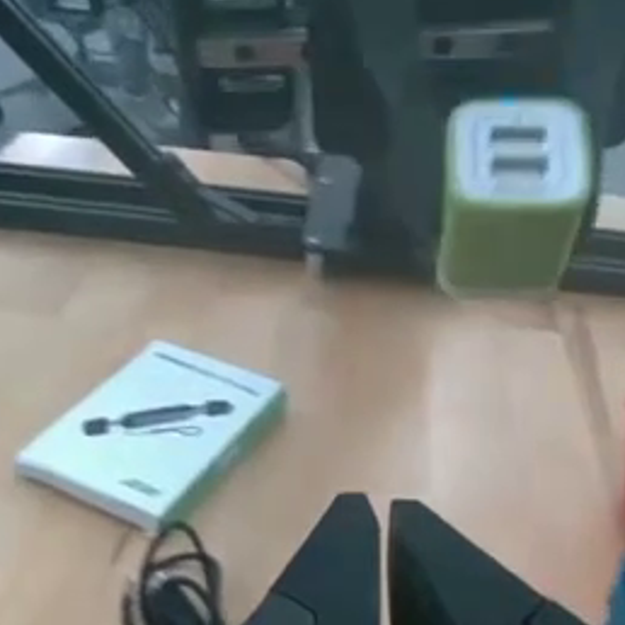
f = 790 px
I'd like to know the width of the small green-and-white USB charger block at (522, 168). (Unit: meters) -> 0.033
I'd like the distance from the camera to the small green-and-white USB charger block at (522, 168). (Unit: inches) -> 7.0
